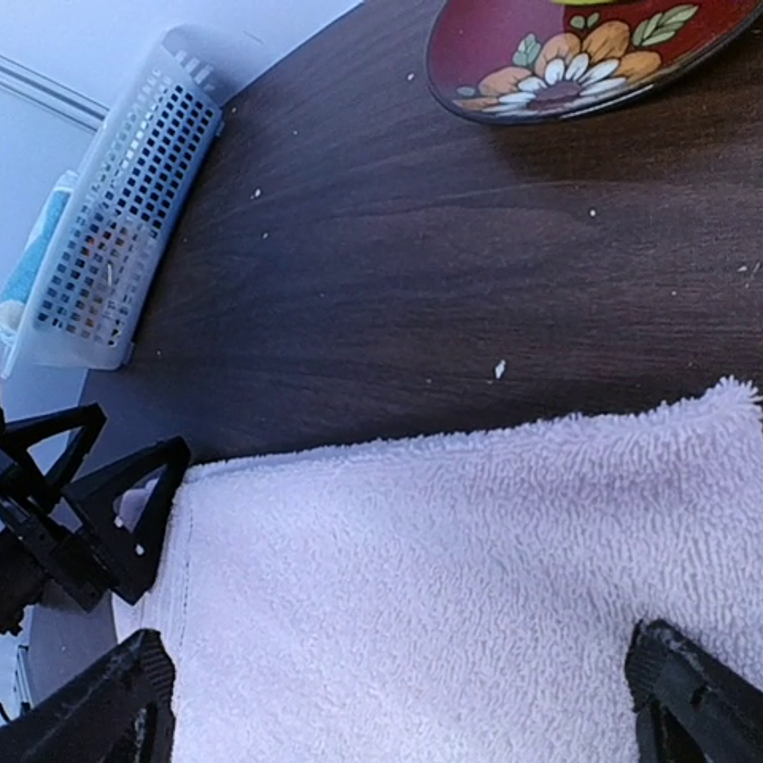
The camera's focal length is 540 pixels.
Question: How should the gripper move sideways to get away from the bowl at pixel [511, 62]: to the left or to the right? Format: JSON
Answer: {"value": "left"}

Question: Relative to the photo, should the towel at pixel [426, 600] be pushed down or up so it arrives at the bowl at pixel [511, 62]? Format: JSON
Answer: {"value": "up"}

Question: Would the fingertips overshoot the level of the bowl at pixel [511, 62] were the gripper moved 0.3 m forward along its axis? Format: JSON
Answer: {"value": true}

